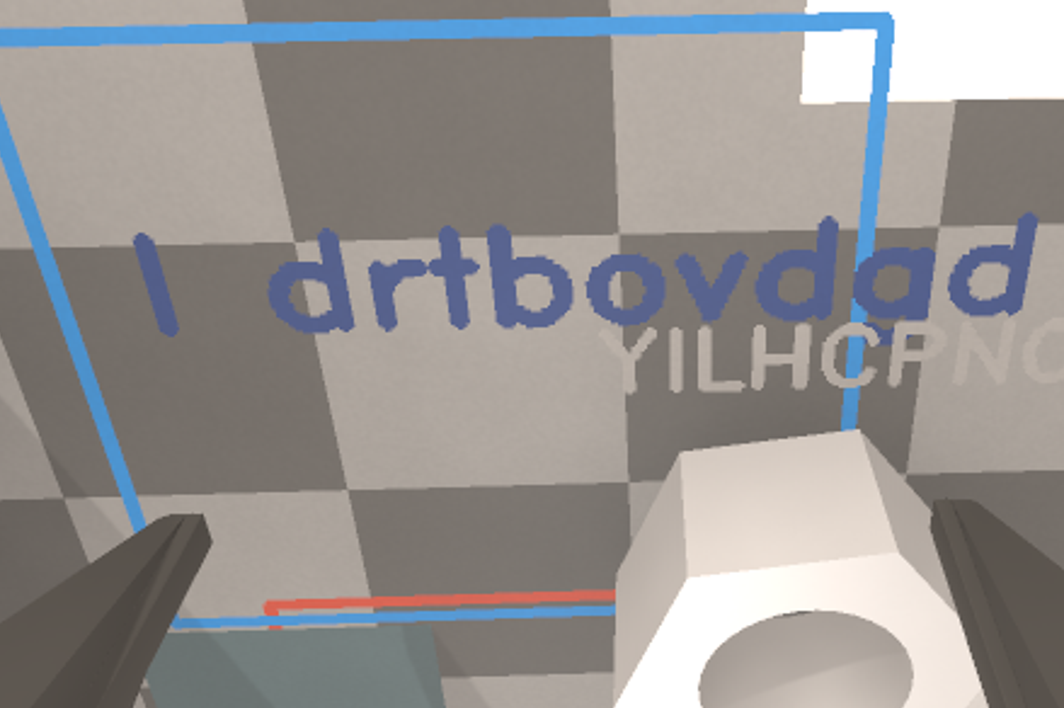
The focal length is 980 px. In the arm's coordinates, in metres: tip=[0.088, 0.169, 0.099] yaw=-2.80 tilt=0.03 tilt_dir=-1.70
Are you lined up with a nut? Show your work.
Nut: pixel (803, 667)
Where the gripper would land: (580, 406)
Gap right in the image ≈ 0.027 m
Gap up in the image ≈ -0.037 m
Image right, in the arm's axes = (cos(yaw), sin(yaw)) = (cos(-2.80), sin(-2.80)) = (-0.942, -0.335)
Image up, in the arm's axes = (-sin(yaw), cos(yaw)) = (0.335, -0.942)
Move = gap right * image right + gap up * image up = 0.027 * (-0.942, -0.335) + (-0.037) * (0.335, -0.942) = (-0.038, 0.026) m
New position = tip + move = (0.088, 0.169) + (-0.038, 0.026) = (0.050, 0.195) m
Distance to move = sqrt((-0.038)^2 + 0.026^2) = 0.046 m
Lined up (within 0.02 m)? 0.046 >= 0.02, so no
